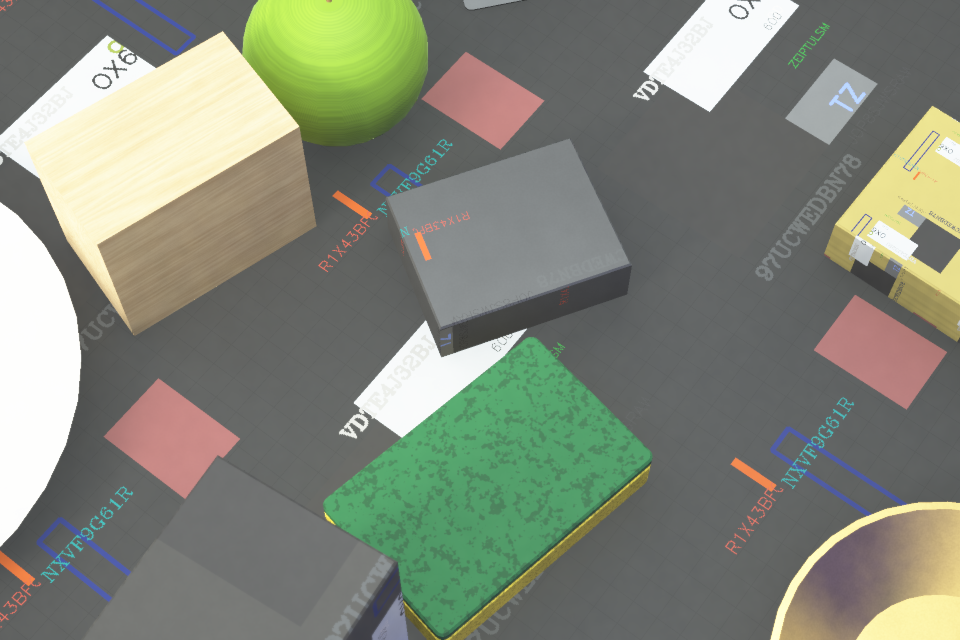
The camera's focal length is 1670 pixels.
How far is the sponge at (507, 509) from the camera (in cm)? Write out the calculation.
Actual size ≈ 7.7 cm
Edges: (428, 417), (552, 562)
Apparent size = √((552 − 428)² + (562 − 417)²) = 191 px
Depth = focal length × actual size ÷ apparent size = 1670 × 7.7 ÷ 191 = 67.3 cm
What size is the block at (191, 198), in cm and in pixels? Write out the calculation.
Actual size ≈ 9.7 cm
Edges: (124, 86), (237, 273)
Apparent size = √((237 − 124)² + (273 − 86)²) = 218 px
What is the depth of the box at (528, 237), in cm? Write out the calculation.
Actual size ≈ 8.9 cm
Edges: (409, 278), (605, 212)
Apparent size = √((605 − 409)² + (278 − 212)²) = 207 px
Depth = focal length × actual size ÷ apparent size = 1670 × 8.9 ÷ 207 = 71.8 cm
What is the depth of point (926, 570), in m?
0.662
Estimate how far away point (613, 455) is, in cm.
66.6
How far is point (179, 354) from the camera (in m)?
0.715
